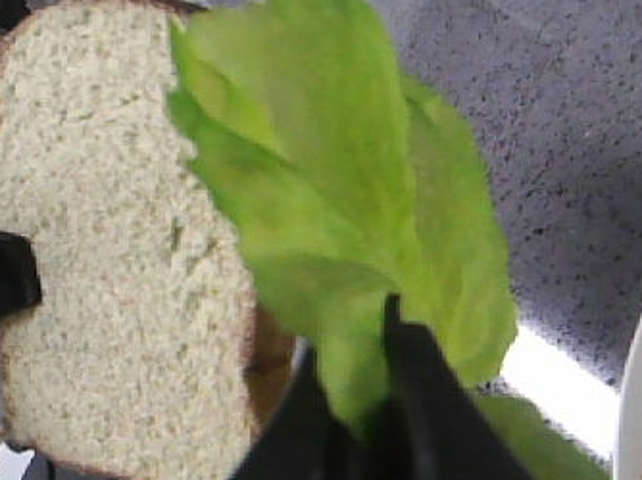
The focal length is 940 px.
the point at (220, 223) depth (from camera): 23.8 centimetres
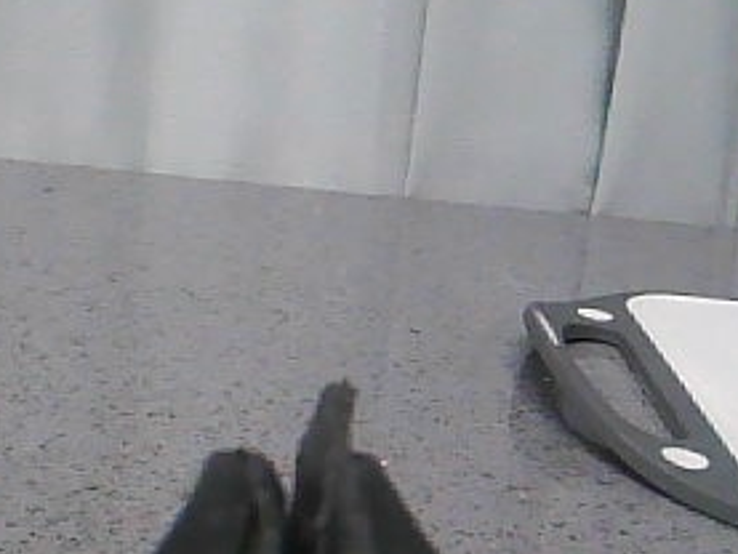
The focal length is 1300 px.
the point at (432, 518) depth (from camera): 39.3 centimetres
